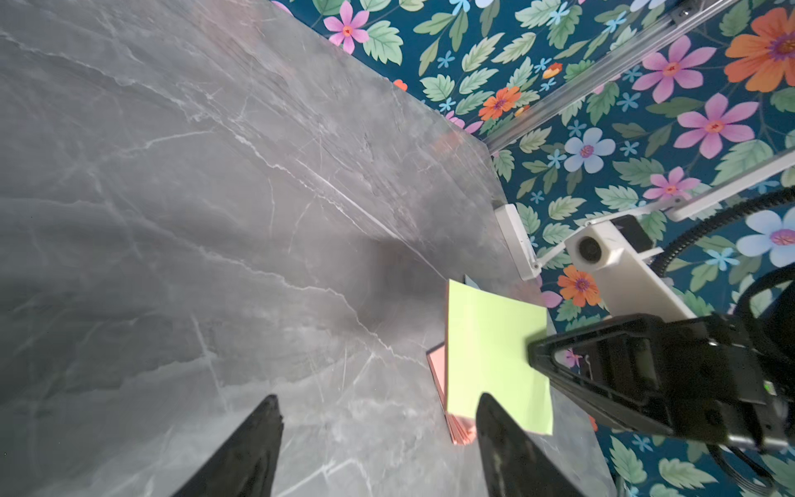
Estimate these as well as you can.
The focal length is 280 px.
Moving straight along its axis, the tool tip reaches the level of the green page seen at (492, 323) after 7.5 cm.
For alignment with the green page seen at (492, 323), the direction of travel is right.
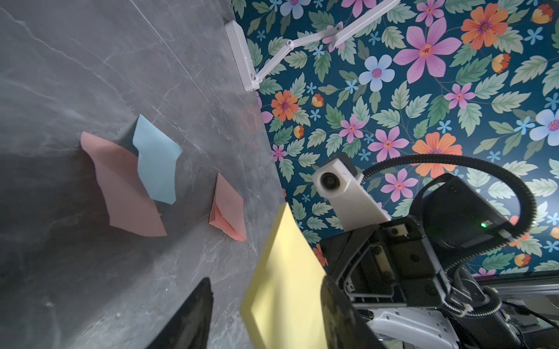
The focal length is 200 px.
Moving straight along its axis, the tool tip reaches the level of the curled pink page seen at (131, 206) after 6.5 cm.
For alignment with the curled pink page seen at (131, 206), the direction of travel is left.
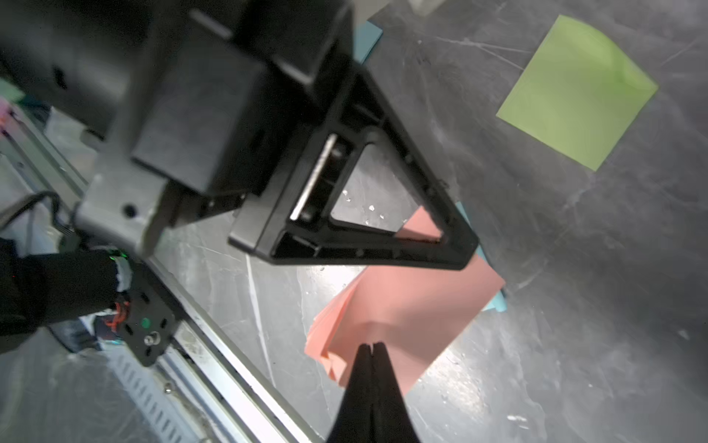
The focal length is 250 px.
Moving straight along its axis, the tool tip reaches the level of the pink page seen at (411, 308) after 1.6 cm.
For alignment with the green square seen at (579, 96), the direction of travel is right.
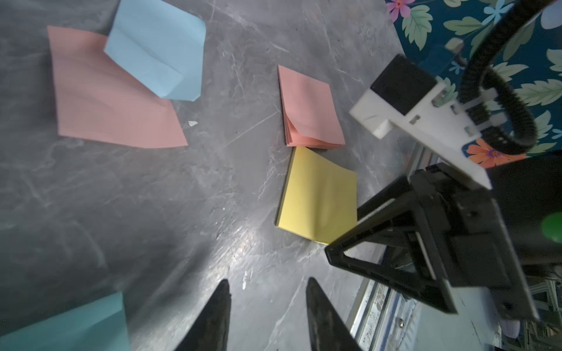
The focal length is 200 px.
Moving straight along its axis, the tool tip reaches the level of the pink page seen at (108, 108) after 5.3 cm.
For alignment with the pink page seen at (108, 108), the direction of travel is left.
